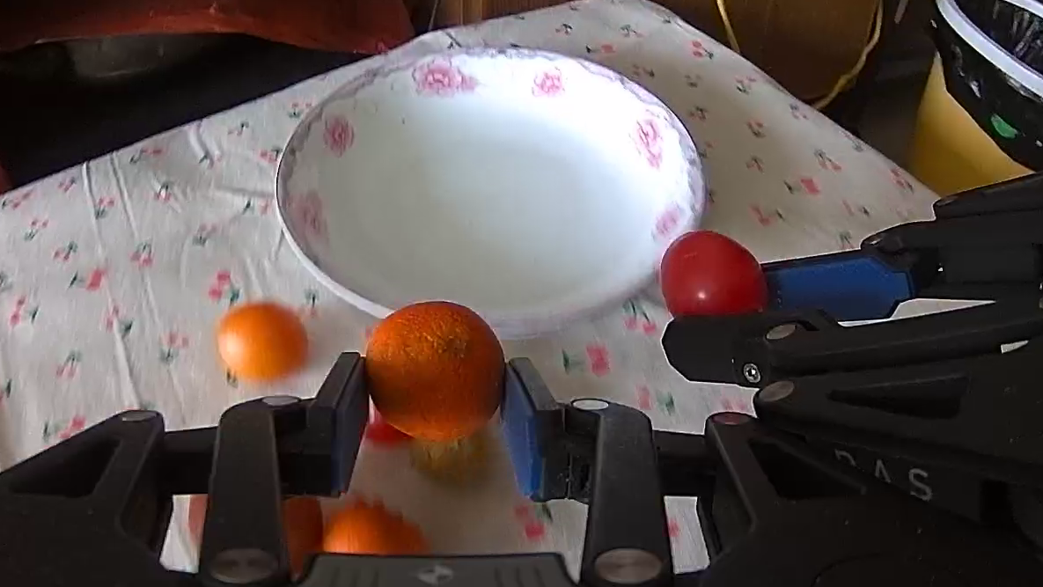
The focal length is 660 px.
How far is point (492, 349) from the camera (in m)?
0.146
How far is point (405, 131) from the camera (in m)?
0.327
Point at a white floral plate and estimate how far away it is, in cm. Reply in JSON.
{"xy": [519, 185], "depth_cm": 30.2}
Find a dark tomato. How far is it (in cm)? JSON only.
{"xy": [710, 273], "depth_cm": 16.2}
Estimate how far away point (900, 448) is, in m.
0.077
